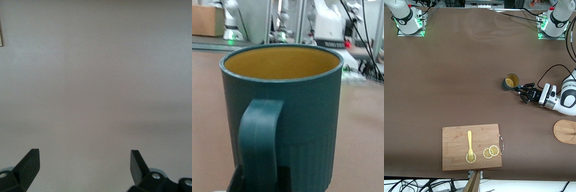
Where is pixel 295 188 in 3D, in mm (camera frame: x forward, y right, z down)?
(159, 4, 54)

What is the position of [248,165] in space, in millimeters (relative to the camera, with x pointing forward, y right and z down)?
(124, -18, 32)

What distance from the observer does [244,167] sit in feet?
0.42

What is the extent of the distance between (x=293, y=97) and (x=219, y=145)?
27.9cm

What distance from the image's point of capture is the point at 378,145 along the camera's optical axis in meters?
0.44

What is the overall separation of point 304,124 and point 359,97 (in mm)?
656

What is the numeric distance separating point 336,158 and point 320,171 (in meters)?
0.23

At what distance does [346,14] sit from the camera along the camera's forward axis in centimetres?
91.5

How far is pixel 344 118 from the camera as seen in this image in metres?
0.57

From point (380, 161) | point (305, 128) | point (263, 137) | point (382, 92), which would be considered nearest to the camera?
point (263, 137)

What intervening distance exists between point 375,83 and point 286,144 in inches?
37.51

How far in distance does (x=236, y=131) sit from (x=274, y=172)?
0.140 feet

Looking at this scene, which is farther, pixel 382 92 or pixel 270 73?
pixel 382 92

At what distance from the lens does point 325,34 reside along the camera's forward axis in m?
0.92

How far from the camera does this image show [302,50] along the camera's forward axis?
19.8cm

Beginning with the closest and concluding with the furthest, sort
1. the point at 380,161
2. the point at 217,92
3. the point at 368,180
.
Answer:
the point at 368,180 < the point at 380,161 < the point at 217,92

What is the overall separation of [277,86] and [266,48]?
0.246 ft

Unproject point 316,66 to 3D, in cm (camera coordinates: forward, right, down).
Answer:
(19.3, 2.0, -2.2)

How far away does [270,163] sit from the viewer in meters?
0.12

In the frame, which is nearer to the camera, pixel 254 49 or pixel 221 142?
pixel 254 49

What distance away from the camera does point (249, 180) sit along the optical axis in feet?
0.42

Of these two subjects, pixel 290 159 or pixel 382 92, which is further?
pixel 382 92

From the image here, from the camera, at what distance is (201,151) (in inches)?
14.32
